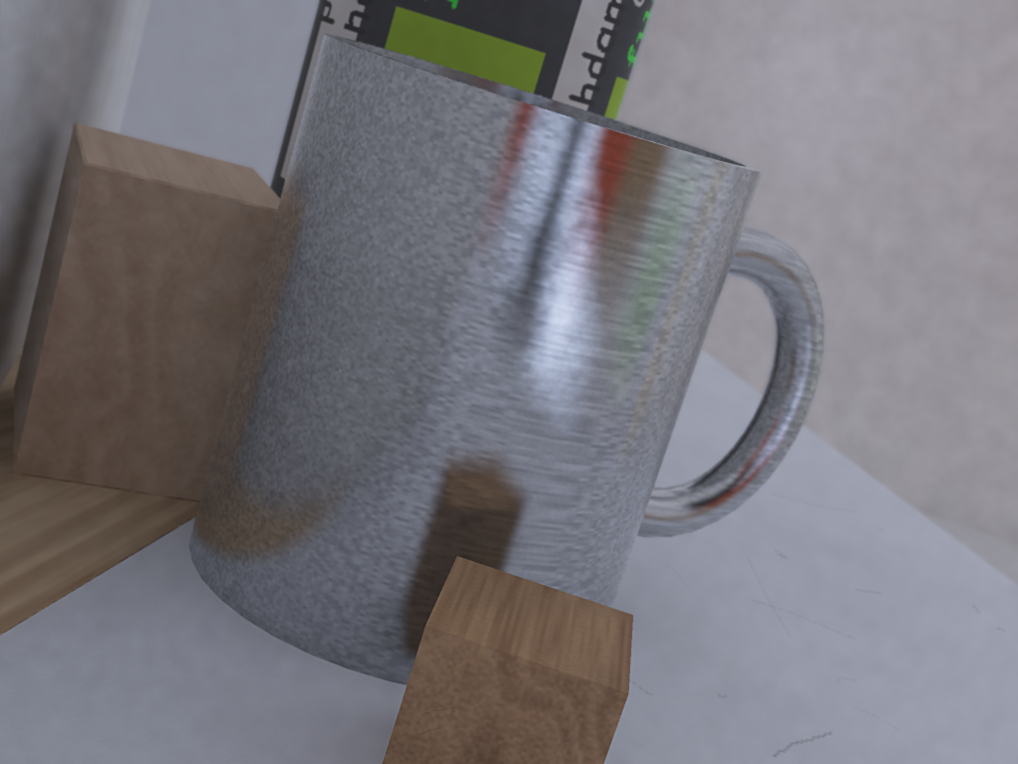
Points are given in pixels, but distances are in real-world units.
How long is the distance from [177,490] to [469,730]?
0.105 meters

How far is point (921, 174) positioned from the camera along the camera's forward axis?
121.70 inches

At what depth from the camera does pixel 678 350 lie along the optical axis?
220mm

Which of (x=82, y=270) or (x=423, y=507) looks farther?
(x=82, y=270)

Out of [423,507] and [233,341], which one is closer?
[423,507]

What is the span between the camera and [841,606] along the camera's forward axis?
322mm

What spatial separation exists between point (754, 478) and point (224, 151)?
55.9 centimetres

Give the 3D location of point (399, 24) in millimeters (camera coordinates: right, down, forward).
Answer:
(-24, -77, 292)

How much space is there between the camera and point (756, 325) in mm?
3212

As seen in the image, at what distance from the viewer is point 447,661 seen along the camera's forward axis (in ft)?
0.573

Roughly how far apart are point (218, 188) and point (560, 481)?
0.089 meters

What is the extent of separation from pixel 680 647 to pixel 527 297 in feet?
0.318

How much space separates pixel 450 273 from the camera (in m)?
0.202

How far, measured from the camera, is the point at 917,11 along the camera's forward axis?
3.028m

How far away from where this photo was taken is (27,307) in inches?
12.09

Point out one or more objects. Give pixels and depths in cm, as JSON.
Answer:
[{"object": "mug", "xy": [478, 355], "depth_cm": 20.4}]

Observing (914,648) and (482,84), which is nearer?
(482,84)

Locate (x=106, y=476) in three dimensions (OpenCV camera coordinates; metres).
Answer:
(-0.075, 0.018, 0.255)
